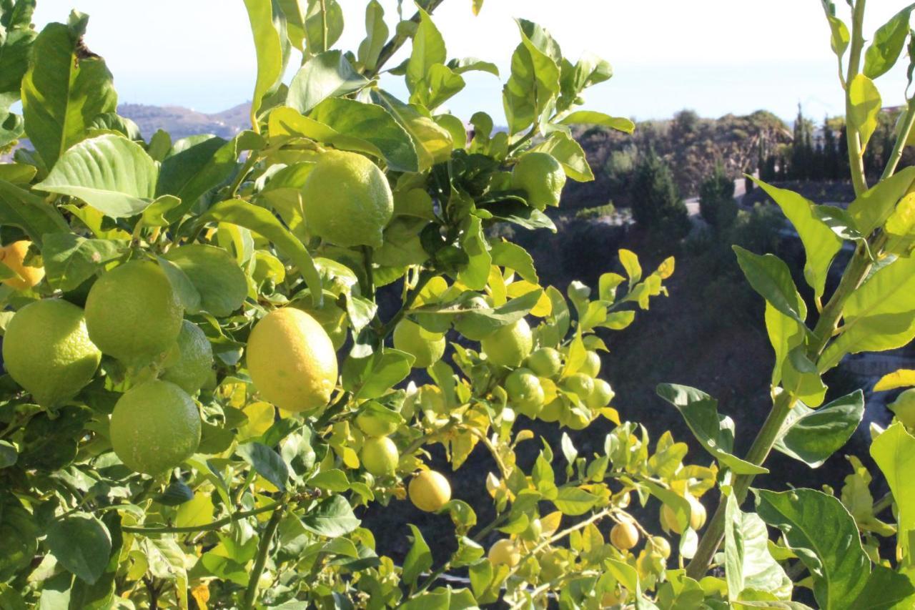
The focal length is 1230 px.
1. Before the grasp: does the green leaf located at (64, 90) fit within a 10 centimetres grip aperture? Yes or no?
Yes.
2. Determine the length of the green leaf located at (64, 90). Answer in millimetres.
Approximately 105 millimetres.
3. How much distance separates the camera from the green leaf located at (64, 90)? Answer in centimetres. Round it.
Approximately 83 centimetres.
